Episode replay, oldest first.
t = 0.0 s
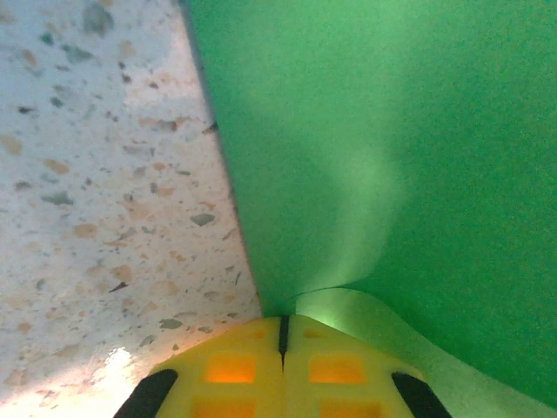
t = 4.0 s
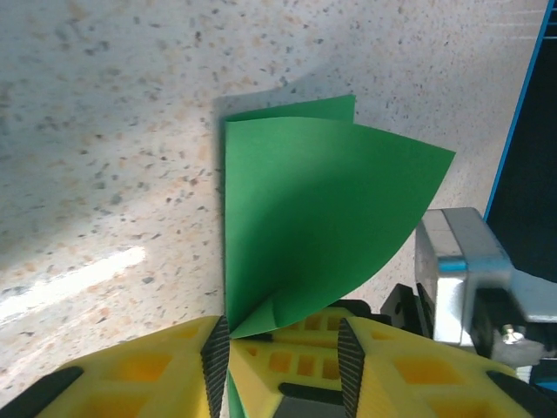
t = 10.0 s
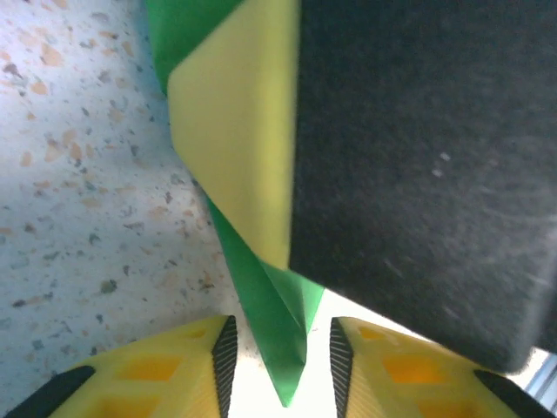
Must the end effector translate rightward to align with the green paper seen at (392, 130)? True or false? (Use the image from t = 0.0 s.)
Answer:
true
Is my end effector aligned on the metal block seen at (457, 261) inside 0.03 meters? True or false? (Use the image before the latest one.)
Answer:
false
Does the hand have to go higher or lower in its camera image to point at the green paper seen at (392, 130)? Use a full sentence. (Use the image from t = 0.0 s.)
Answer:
Aiming the end effector at the green paper seen at (392, 130) requires, in the camera image, a move up.
